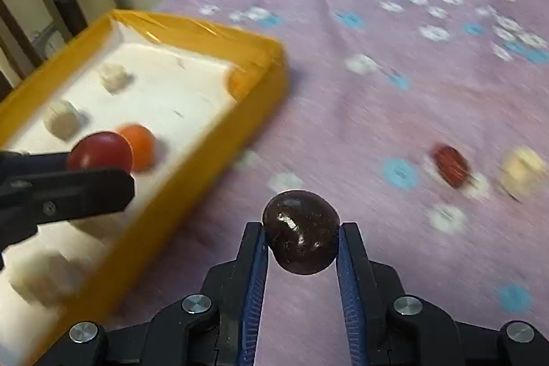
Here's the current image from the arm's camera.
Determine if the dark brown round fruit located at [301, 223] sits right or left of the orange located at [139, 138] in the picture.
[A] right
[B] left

A

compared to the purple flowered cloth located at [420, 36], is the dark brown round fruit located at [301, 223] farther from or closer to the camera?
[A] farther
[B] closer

B

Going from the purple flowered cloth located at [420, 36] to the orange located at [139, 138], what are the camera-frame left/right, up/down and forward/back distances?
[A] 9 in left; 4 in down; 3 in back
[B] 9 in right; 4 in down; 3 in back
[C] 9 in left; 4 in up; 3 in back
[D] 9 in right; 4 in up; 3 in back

A

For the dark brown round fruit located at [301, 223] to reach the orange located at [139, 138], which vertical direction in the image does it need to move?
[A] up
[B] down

A

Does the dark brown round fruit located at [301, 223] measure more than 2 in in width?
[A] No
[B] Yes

A

